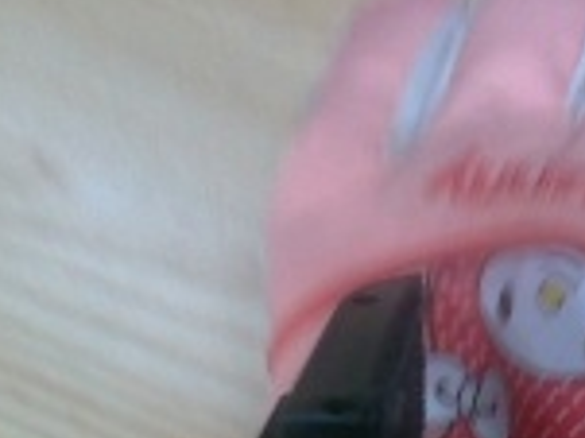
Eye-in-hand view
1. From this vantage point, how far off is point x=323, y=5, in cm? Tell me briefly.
In this image, the depth of point x=323, y=5 is roughly 19.3 cm.
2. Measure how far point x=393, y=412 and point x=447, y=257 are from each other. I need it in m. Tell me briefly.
The actual distance between point x=393, y=412 and point x=447, y=257 is close to 0.041 m.
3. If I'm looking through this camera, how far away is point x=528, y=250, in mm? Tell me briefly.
From where the picture was taken, point x=528, y=250 is about 108 mm away.
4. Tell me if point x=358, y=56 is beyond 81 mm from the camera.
Yes
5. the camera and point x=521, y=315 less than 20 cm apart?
Yes
